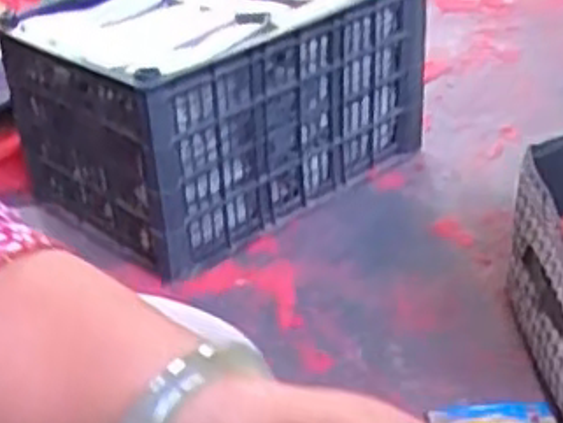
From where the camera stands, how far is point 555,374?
1010 millimetres

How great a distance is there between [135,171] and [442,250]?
0.395 metres

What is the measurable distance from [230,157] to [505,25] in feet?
2.769

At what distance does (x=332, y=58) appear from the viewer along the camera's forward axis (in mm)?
1349

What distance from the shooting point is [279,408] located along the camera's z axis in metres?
0.298

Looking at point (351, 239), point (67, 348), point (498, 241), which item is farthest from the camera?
point (351, 239)

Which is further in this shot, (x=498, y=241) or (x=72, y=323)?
(x=498, y=241)

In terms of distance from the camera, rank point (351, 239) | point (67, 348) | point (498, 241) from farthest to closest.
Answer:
point (351, 239), point (498, 241), point (67, 348)

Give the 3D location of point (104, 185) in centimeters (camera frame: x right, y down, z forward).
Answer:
(-23.5, -3.5, 130.2)

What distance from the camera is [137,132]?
120.3cm

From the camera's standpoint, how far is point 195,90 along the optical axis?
1.185 meters

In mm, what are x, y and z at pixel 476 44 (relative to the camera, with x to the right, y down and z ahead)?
(355, -305, 1852)

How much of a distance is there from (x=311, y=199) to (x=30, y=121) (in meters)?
0.418

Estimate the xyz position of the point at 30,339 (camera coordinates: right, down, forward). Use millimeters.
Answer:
(-84, 43, 325)

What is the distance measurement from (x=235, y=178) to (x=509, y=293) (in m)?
0.386

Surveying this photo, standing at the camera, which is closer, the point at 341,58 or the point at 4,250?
the point at 4,250

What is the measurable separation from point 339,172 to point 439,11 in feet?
2.200

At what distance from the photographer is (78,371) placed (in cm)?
31.8

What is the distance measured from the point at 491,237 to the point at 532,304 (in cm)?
18.4

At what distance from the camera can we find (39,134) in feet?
4.569

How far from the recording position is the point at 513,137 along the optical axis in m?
1.458

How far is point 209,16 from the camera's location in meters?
1.488
